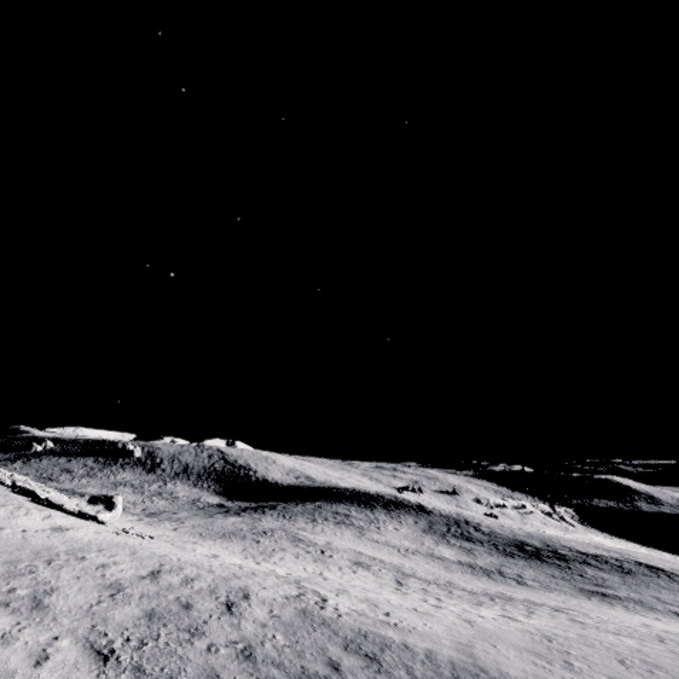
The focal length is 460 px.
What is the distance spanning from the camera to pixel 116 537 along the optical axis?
1645 centimetres

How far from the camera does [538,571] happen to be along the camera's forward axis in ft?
160

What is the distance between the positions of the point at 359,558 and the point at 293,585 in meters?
24.1

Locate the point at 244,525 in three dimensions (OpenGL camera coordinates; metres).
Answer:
(-10.09, -19.85, -44.95)

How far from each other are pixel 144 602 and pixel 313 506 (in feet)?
218

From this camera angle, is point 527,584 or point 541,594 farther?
point 527,584

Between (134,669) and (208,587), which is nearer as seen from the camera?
(134,669)

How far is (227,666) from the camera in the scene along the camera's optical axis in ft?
27.5

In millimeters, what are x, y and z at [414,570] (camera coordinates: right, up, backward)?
(6277, -20155, -37952)

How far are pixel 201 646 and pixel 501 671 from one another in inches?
275

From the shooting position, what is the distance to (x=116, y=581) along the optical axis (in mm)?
11440

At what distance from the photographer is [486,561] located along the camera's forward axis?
5147cm

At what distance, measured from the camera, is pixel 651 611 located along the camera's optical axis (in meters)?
37.0

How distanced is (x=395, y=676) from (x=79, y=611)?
7.13 metres

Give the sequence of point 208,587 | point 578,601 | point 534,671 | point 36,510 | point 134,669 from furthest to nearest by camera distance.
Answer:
point 578,601 → point 36,510 → point 208,587 → point 534,671 → point 134,669

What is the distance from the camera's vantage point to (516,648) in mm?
12834

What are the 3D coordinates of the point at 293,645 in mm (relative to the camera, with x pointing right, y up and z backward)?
(-1094, -7240, -9924)

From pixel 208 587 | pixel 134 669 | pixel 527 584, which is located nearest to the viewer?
pixel 134 669

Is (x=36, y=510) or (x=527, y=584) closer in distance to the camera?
(x=36, y=510)

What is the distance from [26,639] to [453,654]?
9573mm

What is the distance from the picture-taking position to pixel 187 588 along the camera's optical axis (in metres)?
12.1

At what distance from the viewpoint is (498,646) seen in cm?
1262

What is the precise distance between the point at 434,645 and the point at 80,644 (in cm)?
846
